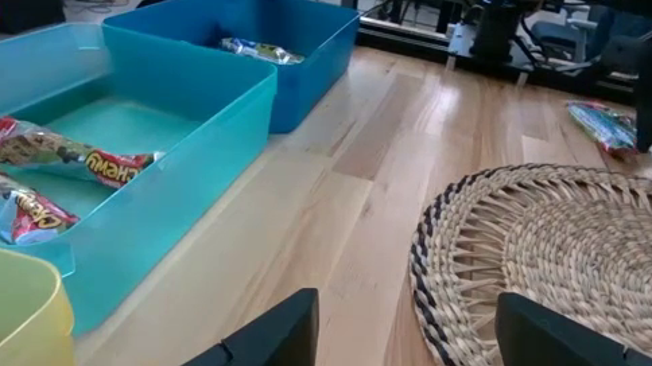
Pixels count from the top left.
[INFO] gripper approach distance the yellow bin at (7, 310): 5.6 centimetres.
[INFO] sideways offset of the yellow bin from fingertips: 15.9 centimetres left.
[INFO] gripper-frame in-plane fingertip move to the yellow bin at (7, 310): 15.9 centimetres left, 3.1 centimetres down.
